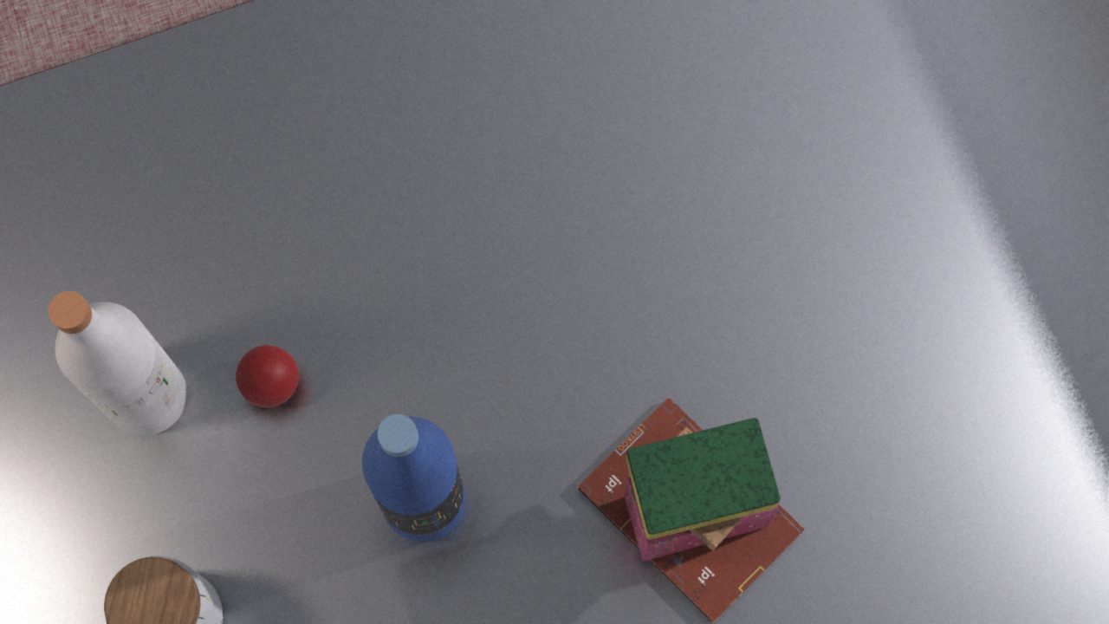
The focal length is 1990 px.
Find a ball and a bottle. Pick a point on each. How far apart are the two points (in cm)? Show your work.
Ball: pixel (267, 376), depth: about 178.0 cm
Bottle: pixel (117, 364), depth: about 162.7 cm
Offset across the image: about 10.1 cm
Depth offset = 178.0 - 162.7 = 15.3 cm
Distance = sqrt(offset across the image^2 + depth offset^2) = sqrt(10.1^2 + 15.3^2) = 18.3 cm
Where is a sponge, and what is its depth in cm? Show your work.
Location: (702, 478)
Edges: (635, 495), (770, 461)
Size in pixels = sqrt((770 - 635)^2 + (495 - 461)^2) = 139 px
True size: about 11.4 cm
Depth = focal length * true size / size in pixels = 1990 * 11.4 / 139 = 163.2 cm
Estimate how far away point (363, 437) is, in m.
1.822
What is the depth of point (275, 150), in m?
1.894
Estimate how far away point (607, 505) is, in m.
1.789
